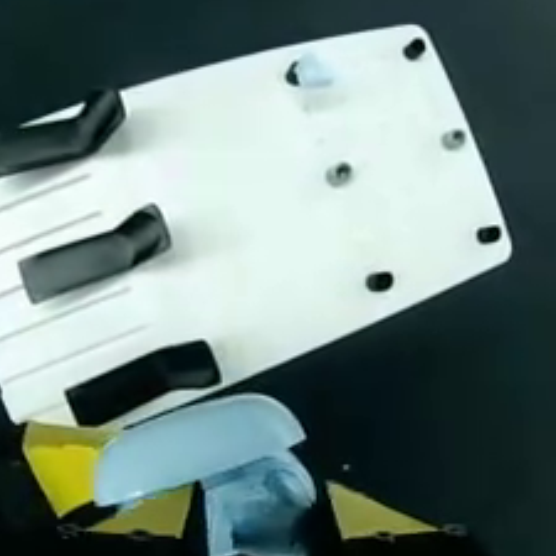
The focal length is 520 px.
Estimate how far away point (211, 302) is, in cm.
25.5
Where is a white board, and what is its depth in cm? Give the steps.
Location: (228, 144)
Endpoints: (169, 77), (272, 366)
Span in pixels = sqrt((272 - 169)^2 + (366 - 77)^2) = 307 px
Real span ≈ 15.9 cm
Depth = focal length * real span / span in pixels = 520 * 15.9 / 307 = 26.9 cm
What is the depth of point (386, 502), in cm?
28.2
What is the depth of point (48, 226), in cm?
23.7
